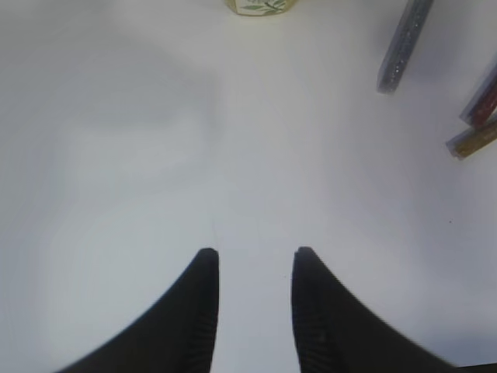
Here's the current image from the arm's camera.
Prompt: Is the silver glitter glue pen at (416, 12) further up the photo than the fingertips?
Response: yes

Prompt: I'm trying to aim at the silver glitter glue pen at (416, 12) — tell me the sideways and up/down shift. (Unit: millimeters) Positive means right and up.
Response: +135, +86

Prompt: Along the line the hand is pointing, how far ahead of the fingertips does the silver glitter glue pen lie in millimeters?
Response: 248

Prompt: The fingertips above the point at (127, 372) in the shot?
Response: yes

